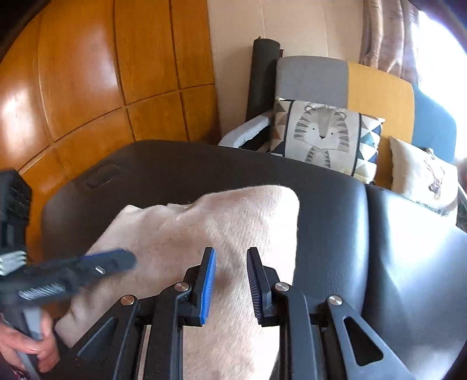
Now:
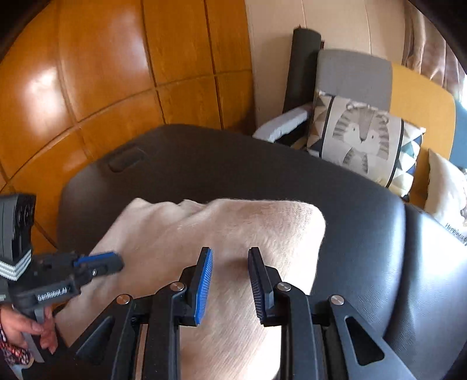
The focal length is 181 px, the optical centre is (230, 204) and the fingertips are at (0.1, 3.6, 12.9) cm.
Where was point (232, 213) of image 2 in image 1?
[222, 204]
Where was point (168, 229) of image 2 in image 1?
[163, 229]
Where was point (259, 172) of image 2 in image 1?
[231, 175]
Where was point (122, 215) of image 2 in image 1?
[116, 220]
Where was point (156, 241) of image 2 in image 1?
[150, 242]
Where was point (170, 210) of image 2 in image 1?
[161, 212]
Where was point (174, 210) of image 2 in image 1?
[165, 211]
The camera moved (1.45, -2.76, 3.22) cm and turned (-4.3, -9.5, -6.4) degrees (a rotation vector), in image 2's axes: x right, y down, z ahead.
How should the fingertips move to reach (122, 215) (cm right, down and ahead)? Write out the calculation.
In image 1: (116, 220)
Lens distortion: too large to triangulate
Estimated depth: about 23.6 cm
Right of the camera: about -16.2 cm
Down from the camera: about 1.7 cm
Offset = (right, down, depth) - fingertips = (-16.2, 1.7, 23.6) - (0.1, 3.6, 12.9) = (-16.3, -1.9, 10.7) cm
If I closed now, would that point be between the fingertips? no
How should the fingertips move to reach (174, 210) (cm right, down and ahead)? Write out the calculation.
In image 1: (165, 211)
Lens distortion: too large to triangulate
Estimated depth: about 22.8 cm
Right of the camera: about -7.2 cm
Down from the camera: about 0.8 cm
Offset = (right, down, depth) - fingertips = (-7.2, 0.8, 22.8) - (0.1, 3.6, 12.9) = (-7.3, -2.8, 9.9) cm
If I closed now, would that point be between the fingertips? no
